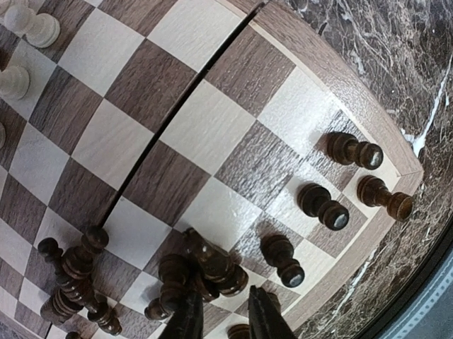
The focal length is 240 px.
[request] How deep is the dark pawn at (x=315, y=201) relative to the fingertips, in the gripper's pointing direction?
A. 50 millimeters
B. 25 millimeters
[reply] B
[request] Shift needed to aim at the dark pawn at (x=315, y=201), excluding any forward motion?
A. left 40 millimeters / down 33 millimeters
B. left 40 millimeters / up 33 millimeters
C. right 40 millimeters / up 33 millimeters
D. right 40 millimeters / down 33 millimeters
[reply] C
